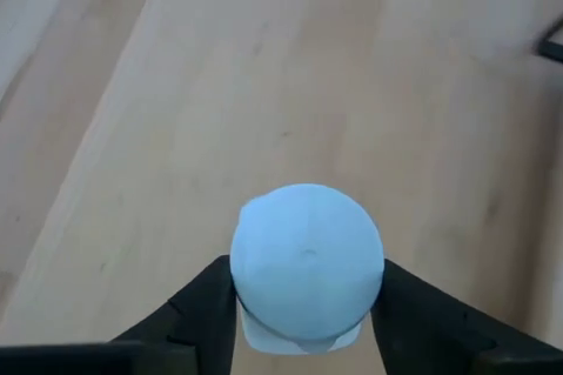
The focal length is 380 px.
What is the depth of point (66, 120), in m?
0.214
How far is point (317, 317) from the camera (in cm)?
8.9
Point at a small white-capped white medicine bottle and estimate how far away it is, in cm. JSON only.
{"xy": [306, 265], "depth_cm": 9.1}
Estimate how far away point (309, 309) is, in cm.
8.9
